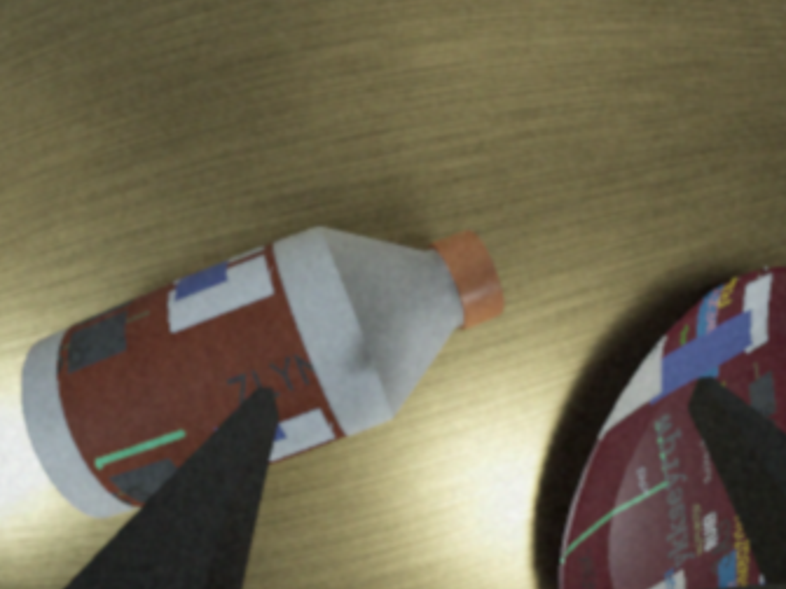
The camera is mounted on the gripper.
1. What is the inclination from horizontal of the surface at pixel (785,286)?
28 deg
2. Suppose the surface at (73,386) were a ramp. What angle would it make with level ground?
26 deg
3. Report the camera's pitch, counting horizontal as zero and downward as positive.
82 deg
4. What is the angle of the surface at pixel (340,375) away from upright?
76 deg
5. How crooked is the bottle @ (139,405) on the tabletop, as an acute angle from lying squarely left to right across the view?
21 deg
